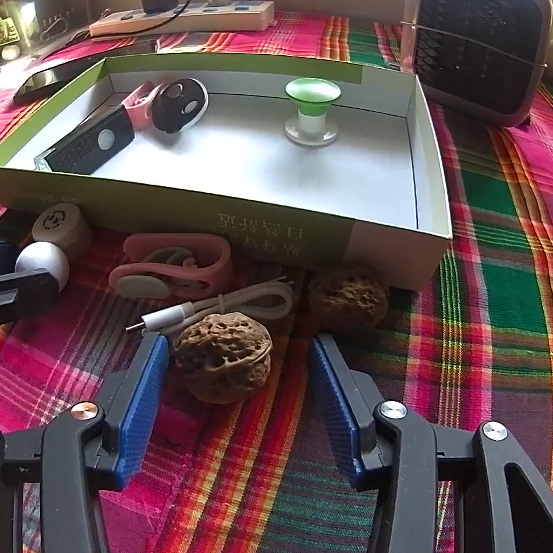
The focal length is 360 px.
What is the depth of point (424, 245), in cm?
11.4
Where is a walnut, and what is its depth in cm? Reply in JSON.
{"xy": [222, 353], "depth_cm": 10.2}
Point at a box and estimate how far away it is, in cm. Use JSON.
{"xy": [364, 198], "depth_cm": 17.1}
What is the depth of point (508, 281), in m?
0.133
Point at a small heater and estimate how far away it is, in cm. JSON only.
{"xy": [477, 20], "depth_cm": 16.6}
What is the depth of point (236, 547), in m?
0.084
